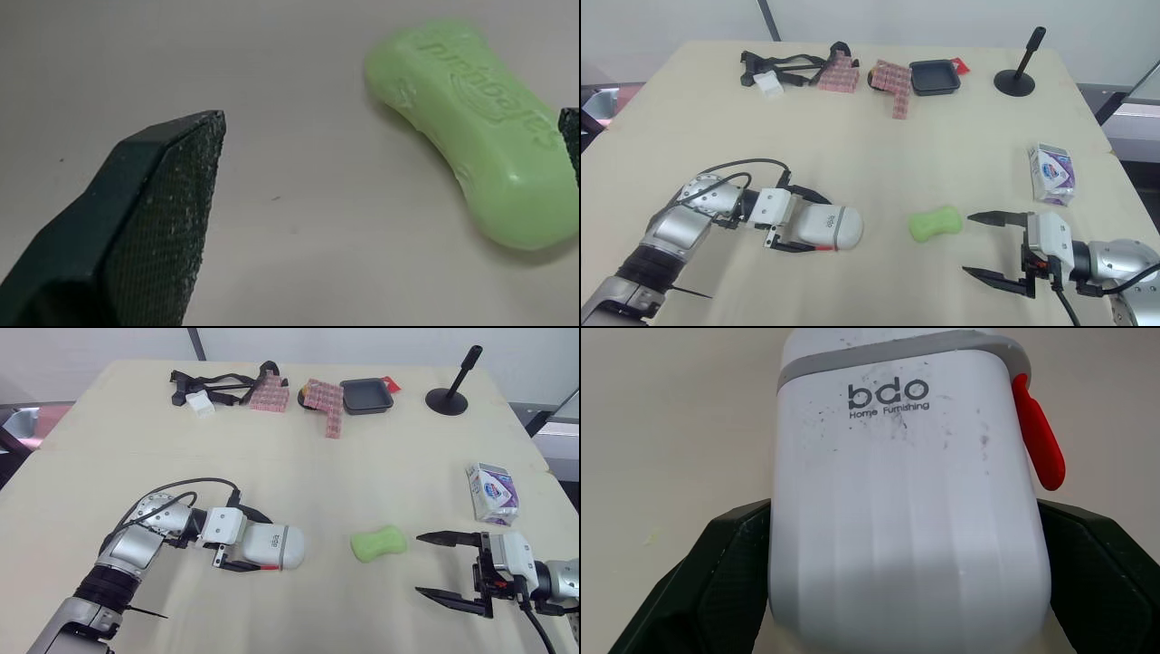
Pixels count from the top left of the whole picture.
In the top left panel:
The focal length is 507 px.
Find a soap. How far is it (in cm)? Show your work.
Pixel: (481, 128)
Edges: (449, 163), (533, 94)
Apparent size = √((533 − 449)² + (163 − 94)²) = 109 px
Physical size ≈ 3.6 cm
Depth = focal length × physical size ÷ apparent size = 507 × 3.6 ÷ 109 = 16.7 cm
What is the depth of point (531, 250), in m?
0.15
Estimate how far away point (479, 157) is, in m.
0.15
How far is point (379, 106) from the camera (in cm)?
19.0
